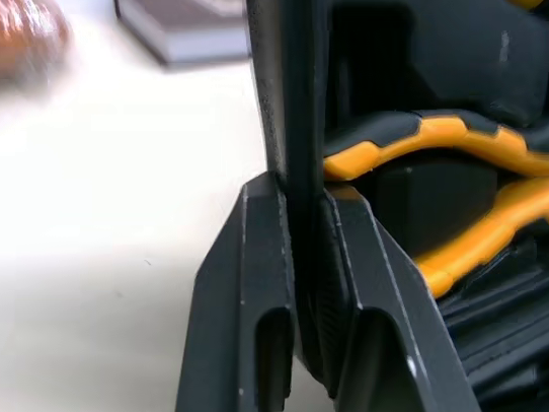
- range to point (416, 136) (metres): 0.088
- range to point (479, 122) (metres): 0.096
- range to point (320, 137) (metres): 0.074
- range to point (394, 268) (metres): 0.063
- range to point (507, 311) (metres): 0.110
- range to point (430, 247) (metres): 0.099
